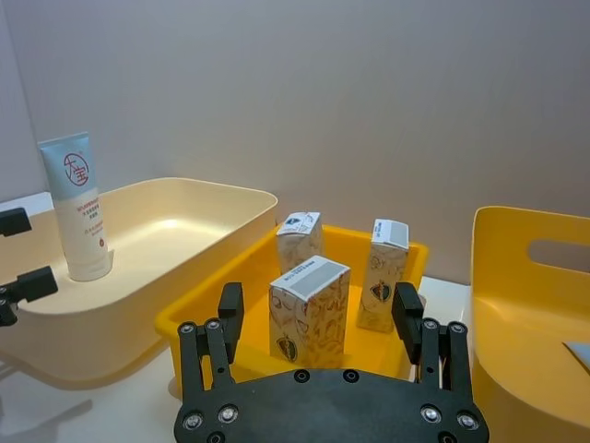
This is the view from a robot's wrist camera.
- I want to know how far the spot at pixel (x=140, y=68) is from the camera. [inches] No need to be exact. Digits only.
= 23
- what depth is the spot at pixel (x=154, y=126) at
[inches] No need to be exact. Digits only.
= 24
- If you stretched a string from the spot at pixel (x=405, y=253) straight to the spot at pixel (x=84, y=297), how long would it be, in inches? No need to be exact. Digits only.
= 14
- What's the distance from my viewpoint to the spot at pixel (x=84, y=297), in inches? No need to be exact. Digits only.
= 17
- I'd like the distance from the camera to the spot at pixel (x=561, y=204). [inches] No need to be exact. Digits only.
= 15
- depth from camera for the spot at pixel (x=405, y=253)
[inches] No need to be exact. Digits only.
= 13
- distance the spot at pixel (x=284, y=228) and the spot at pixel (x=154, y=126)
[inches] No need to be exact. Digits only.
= 15
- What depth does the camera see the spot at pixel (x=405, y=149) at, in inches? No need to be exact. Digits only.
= 17
